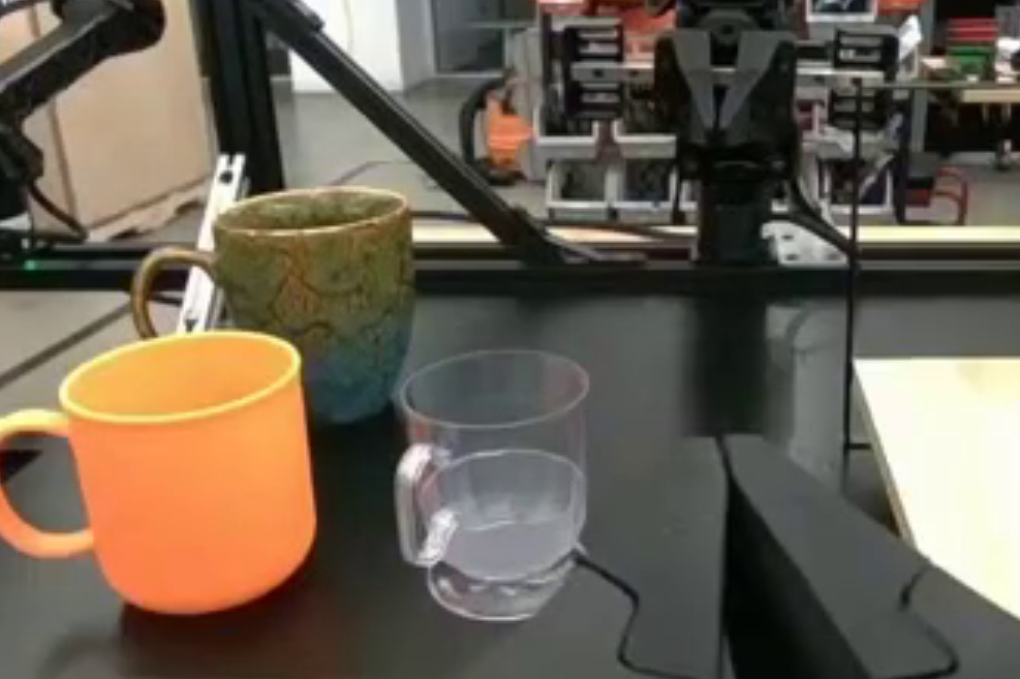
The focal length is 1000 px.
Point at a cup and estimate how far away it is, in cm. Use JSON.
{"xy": [184, 429], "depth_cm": 35.0}
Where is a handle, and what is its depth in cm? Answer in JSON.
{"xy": [38, 544], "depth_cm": 38.5}
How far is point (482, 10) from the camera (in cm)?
509.8
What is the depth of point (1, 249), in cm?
80.8
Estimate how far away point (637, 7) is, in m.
2.34
